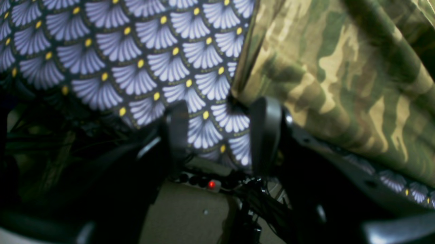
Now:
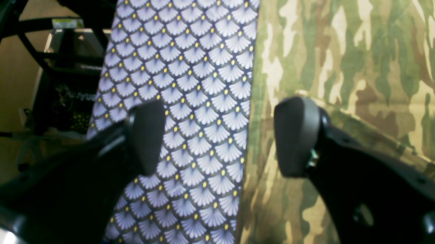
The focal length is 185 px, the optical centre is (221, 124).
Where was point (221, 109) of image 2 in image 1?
out of view
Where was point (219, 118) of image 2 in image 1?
out of view
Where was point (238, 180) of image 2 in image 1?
[245, 15]
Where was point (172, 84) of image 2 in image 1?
out of view
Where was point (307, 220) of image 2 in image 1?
[324, 68]
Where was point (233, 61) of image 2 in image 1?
out of view
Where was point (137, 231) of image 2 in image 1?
[53, 61]
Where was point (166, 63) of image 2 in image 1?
out of view
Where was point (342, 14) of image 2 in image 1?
out of view
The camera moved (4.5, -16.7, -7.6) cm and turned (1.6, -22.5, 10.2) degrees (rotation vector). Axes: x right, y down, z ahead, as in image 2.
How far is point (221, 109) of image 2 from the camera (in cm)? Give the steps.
Match in image 1: out of view, so can't triangulate
Estimated depth ≈ 23.8 cm
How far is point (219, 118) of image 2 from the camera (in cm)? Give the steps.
Match in image 1: out of view, so can't triangulate
Estimated depth ≈ 23.7 cm
